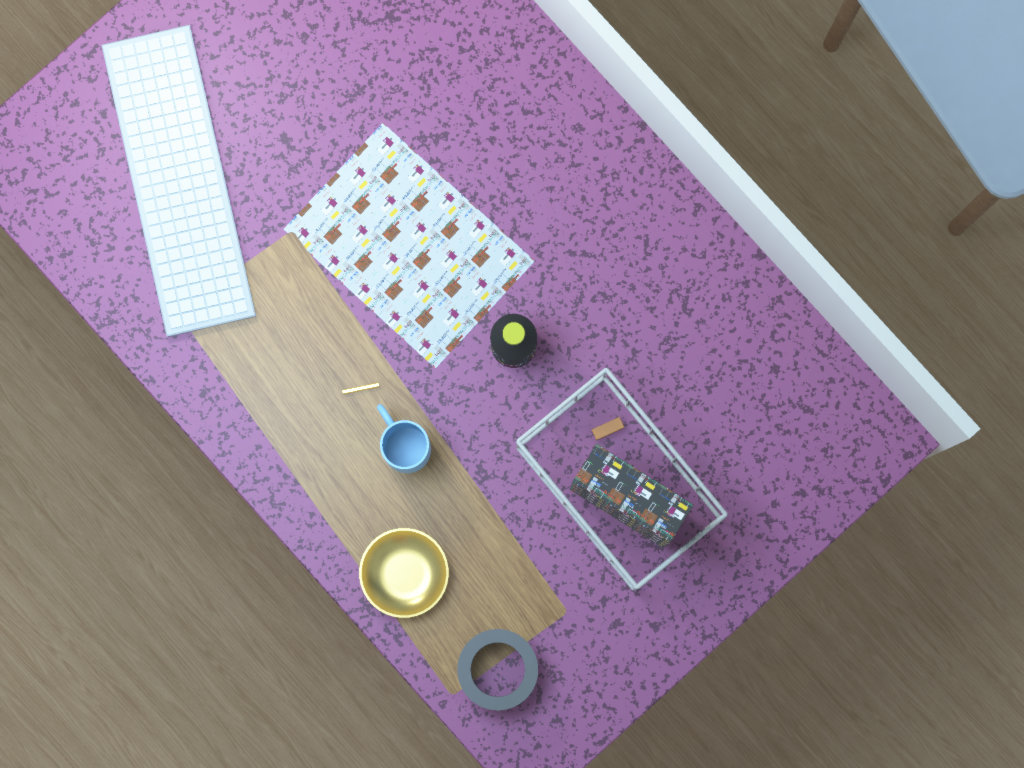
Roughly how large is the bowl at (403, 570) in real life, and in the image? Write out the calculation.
Real size ≈ 12.6 cm
Endpoints: (403, 528), (403, 617)
Apparent size = 617 − 528 = 89 px
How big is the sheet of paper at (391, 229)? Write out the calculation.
Real size ≈ 29.6 cm
Endpoints: (333, 176), (484, 314)
Apparent size = √((484 − 333)² + (314 − 176)²) = 205 px
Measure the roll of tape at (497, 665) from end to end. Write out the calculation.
Real size ≈ 11.1 cm
Endpoints: (497, 629), (497, 709)
Apparent size = 709 − 629 = 80 px
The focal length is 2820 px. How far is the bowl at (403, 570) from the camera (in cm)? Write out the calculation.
Distance = focal length × real size ÷ apparent size = 2820 × 12.6 ÷ 89 = 399.2 cm
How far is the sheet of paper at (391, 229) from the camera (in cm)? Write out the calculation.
Distance = focal length × real size ÷ apparent size = 2820 × 29.6 ÷ 205 = 407.2 cm
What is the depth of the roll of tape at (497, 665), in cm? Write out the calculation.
Distance = focal length × real size ÷ apparent size = 2820 × 11.1 ÷ 80 = 391.3 cm
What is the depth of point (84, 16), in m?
4.837
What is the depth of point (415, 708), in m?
4.726
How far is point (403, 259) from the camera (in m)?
4.049
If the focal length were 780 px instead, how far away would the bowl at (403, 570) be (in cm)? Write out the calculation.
Distance = focal length × real size ÷ apparent size = 780 × 12.6 ÷ 89 = 110.4 cm
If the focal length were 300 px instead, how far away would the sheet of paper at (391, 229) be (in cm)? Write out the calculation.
Distance = focal length × real size ÷ apparent size = 300 × 29.6 ÷ 205 = 43.3 cm
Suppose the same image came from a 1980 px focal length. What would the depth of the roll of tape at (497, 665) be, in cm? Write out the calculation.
Distance = focal length × real size ÷ apparent size = 1980 × 11.1 ÷ 80 = 274.7 cm
